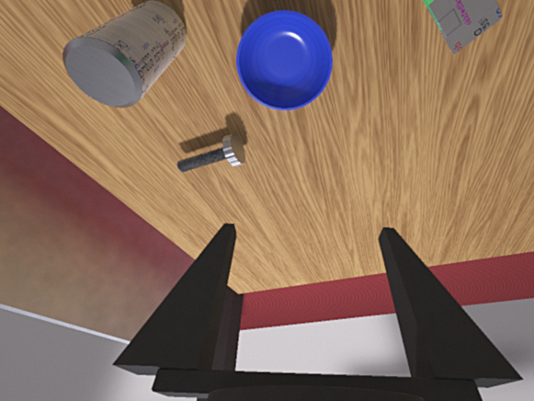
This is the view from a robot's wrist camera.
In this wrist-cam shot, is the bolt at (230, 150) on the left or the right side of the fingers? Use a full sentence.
From the hand's current position, the bolt at (230, 150) is to the left.
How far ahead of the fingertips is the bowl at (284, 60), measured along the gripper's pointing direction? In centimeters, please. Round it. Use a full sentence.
Looking down the gripper's axis, the fingertips are behind the bowl at (284, 60) by 24 centimetres.
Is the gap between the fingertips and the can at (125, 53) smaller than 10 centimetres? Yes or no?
No.
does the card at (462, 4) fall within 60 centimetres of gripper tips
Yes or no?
Yes.
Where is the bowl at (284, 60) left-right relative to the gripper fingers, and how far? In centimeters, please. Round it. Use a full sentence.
With respect to the gripper tips, the lateral displacement of the bowl at (284, 60) is 2 centimetres left.
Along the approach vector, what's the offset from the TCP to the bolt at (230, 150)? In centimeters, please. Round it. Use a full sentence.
Ignoring sideways offset, the bolt at (230, 150) is ahead of the fingertips along the gripper's pointing direction by 20 centimetres.
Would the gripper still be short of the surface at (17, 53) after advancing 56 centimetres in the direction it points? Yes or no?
No.
